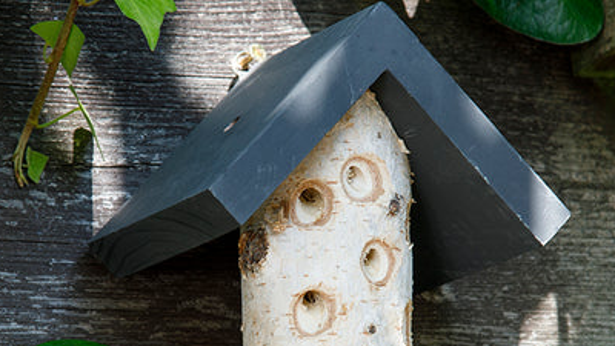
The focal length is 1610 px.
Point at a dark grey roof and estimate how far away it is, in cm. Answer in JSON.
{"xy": [300, 114], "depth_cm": 60.0}
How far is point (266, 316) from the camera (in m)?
0.618
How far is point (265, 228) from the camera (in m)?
0.624
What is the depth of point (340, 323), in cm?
61.2
